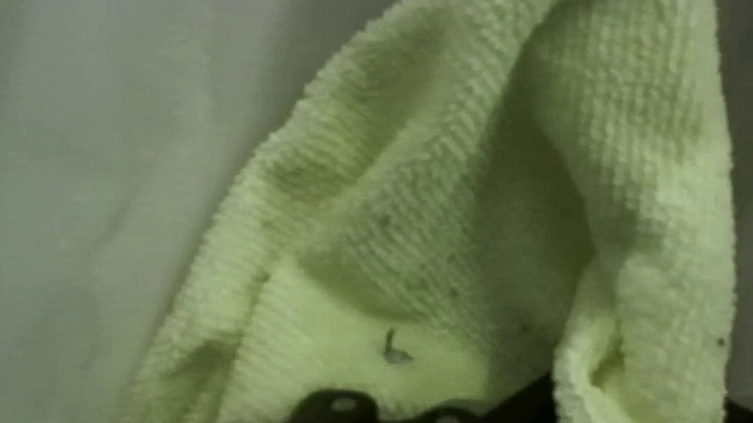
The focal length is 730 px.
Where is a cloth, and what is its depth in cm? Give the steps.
Pixel: (478, 211)
Endpoints: (186, 282), (733, 259)
Span in the image = √((733 − 186)² + (282 − 259)²) = 547 px
True span ≈ 9.4 cm
Distance from the camera = focal length × true span / span in the image = 730 × 9.4 / 547 = 12.5 cm
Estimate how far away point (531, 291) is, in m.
0.134
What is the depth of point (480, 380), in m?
0.137
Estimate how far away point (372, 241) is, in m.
0.124
